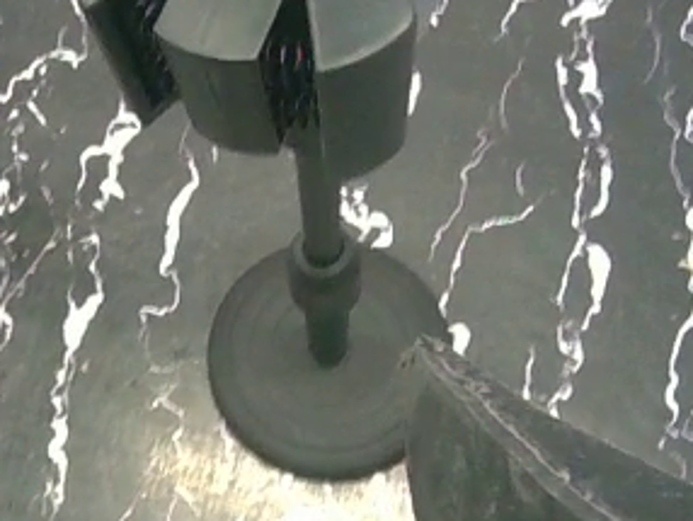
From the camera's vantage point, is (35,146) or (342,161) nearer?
(342,161)

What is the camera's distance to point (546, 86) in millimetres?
489

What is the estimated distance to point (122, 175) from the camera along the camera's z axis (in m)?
0.472

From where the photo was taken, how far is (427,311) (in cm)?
44.6

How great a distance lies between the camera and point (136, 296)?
1.481 ft

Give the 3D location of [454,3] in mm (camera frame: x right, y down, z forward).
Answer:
(55, -134, 504)

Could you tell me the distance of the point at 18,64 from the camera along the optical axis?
49.2cm

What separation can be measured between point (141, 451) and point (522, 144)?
0.234 metres

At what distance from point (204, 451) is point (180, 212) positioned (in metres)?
0.118

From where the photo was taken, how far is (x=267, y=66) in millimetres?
134

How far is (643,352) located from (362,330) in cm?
12.5

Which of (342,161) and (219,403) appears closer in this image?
(342,161)

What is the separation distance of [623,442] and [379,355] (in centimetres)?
11.1

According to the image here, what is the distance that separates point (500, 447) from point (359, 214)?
1.197ft

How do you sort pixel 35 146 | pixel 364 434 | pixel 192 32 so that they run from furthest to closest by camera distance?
pixel 35 146, pixel 364 434, pixel 192 32

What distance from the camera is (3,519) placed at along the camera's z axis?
417 mm

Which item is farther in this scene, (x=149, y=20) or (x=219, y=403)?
(x=219, y=403)

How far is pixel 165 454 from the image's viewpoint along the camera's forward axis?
0.427 meters

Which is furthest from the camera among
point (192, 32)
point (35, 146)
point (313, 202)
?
point (35, 146)

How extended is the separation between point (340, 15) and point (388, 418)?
1.026ft

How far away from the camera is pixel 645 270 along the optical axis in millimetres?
459

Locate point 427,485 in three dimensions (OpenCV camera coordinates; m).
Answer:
(0.011, 0.031, 0.135)

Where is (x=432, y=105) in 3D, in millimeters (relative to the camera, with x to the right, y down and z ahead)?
(42, -78, 486)
